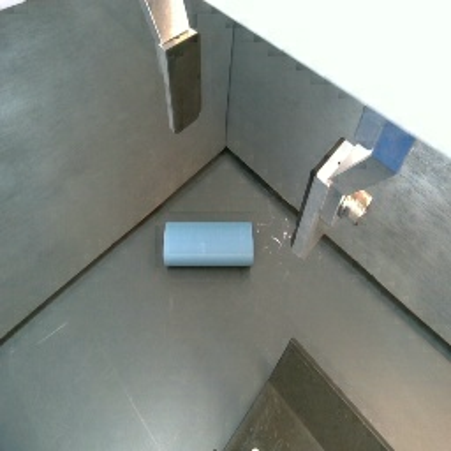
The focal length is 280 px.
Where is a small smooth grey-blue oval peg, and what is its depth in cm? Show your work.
Position in the image: (210, 243)
Edges: (162, 244), (252, 244)
Apparent span = 252 − 162 = 90 px
Physical span ≈ 10.0 cm
Distance from the camera = focal length × physical span ÷ apparent span = 280 × 10.0 ÷ 90 = 31.1 cm
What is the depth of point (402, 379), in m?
0.268
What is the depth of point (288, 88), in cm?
36.2
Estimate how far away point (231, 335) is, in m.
0.287
